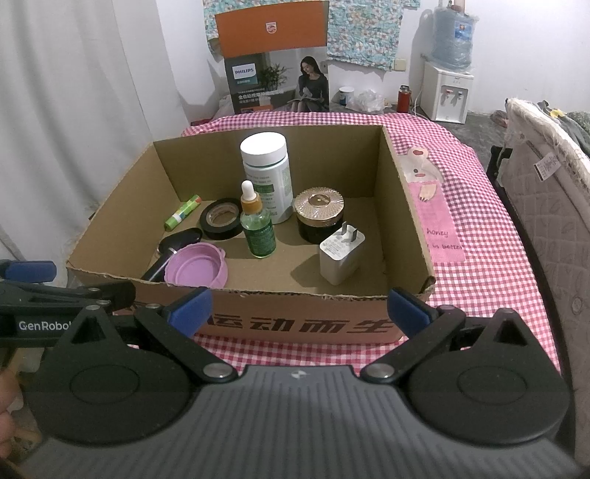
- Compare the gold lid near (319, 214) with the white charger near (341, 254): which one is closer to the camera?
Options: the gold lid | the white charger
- the white charger
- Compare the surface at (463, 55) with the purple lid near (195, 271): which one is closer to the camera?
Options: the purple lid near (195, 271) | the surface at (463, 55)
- the purple lid near (195, 271)
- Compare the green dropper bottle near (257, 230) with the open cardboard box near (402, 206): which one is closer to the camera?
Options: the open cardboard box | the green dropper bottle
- the open cardboard box
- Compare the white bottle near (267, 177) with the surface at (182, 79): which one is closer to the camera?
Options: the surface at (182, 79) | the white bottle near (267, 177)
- the white bottle near (267, 177)
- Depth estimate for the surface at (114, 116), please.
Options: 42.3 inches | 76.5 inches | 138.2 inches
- 42.3 inches
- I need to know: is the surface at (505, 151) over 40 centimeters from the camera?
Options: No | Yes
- Yes
